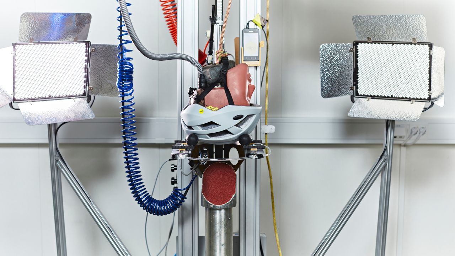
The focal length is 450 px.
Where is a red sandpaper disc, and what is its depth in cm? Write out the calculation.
Pixel: (219, 183)
Endpoints: (216, 205), (221, 162)
Size in the image = sqrt((221 - 216)**2 + (205 - 162)**2) = 43 px
Actual size ~ 15.5 cm
Distance = focal length * actual size / size in the image = 450 * 15.5 / 43 = 162.2 cm
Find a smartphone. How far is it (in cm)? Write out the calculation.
Pixel: (250, 44)
Endpoints: (250, 28), (250, 61)
Size in the image = 61 - 28 = 33 px
Actual size ~ 12.9 cm
Distance = focal length * actual size / size in the image = 450 * 12.9 / 33 = 175.9 cm
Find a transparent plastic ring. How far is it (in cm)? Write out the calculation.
Pixel: (225, 159)
Endpoints: (177, 157), (271, 153)
Size in the image = sqrt((271 - 177)**2 + (157 - 153)**2) = 94 px
Actual size ~ 32.2 cm
Distance = focal length * actual size / size in the image = 450 * 32.2 / 94 = 154.1 cm
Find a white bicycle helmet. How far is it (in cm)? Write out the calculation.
Pixel: (220, 122)
Endpoints: (182, 124), (258, 120)
Size in the image = sqrt((258 - 182)**2 + (124 - 120)**2) = 76 px
Actual size ~ 25.4 cm
Distance = focal length * actual size / size in the image = 450 * 25.4 / 76 = 150.4 cm
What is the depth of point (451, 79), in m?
2.42
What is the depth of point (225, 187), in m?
1.63
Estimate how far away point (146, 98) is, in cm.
236.0
